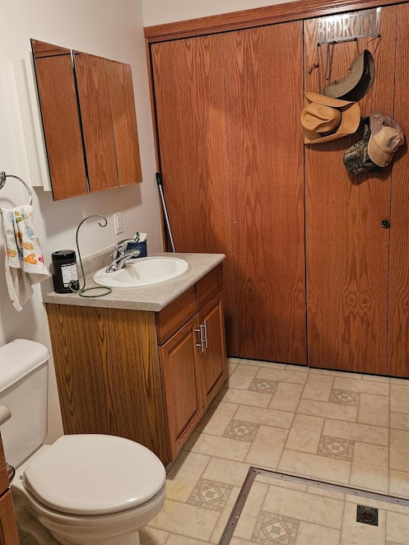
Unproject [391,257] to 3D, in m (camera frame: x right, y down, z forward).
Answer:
(1.00, -0.08, 2.59)

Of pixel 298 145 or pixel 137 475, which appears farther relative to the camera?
pixel 298 145

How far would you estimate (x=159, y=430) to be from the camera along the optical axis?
2.00 m

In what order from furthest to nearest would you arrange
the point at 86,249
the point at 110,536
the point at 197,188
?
the point at 197,188, the point at 86,249, the point at 110,536

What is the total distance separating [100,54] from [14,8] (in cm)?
60

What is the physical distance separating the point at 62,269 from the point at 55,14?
109 cm

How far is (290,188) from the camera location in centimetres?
269

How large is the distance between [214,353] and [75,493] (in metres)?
1.19

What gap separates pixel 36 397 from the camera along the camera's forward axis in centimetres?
164

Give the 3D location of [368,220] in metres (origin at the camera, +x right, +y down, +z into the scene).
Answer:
(0.88, -0.28, 2.58)

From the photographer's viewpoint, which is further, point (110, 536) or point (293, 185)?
point (293, 185)

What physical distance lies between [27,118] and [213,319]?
1.27m

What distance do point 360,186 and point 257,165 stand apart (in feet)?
1.90

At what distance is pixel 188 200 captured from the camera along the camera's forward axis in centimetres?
293

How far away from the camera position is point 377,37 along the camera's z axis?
2348mm

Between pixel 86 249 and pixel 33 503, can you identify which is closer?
pixel 33 503

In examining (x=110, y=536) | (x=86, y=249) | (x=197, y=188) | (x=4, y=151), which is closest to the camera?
(x=110, y=536)

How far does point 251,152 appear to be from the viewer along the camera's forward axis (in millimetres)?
2720

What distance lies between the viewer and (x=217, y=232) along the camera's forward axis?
9.58 ft

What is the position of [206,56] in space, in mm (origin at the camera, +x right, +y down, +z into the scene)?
(9, -1225, 2672)

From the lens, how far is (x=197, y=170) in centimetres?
286

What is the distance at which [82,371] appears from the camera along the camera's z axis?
207 centimetres

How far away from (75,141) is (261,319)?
1555 mm
